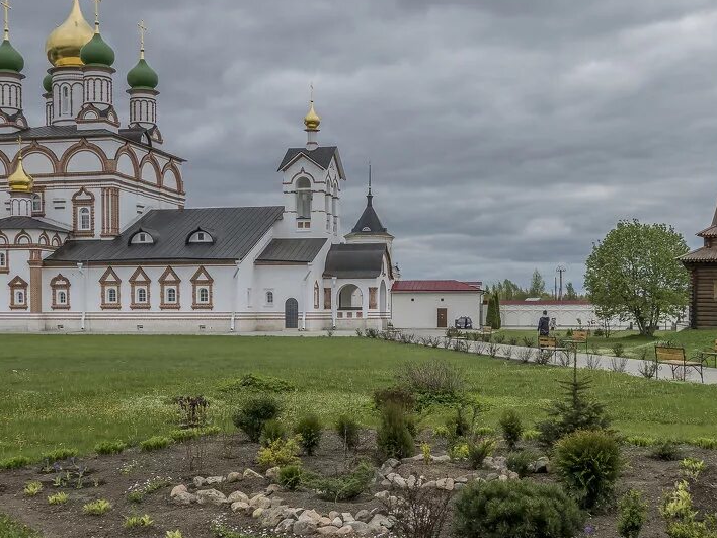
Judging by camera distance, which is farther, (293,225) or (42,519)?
(293,225)

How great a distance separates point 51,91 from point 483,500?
55.7 metres

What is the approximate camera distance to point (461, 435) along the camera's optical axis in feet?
34.1

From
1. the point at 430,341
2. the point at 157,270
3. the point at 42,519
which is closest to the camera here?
the point at 42,519

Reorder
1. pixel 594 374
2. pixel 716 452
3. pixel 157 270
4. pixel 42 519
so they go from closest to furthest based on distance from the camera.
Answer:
pixel 42 519 → pixel 716 452 → pixel 594 374 → pixel 157 270

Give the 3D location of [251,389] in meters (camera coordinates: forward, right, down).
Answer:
(15.11, -1.95, 2.21)

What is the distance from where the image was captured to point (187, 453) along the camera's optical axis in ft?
31.8

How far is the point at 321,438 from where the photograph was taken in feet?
35.1

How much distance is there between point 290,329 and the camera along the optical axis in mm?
45409

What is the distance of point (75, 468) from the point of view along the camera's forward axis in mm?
8870

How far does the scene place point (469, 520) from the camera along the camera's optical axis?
6181 millimetres

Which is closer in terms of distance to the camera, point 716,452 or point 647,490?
point 647,490

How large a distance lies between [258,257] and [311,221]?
13.7ft

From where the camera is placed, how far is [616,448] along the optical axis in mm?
6988

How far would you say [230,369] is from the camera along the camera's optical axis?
67.2 ft

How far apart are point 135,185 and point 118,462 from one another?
1757 inches

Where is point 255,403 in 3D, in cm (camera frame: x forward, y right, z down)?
(1014, -126, 166)

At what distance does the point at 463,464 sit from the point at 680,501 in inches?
117

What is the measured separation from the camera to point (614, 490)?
7212mm

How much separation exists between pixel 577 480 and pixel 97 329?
43331 millimetres

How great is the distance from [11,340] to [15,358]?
1240 centimetres

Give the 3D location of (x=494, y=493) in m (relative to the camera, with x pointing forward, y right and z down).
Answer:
(6.30, 1.05, 1.73)

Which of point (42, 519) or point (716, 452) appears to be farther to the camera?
point (716, 452)
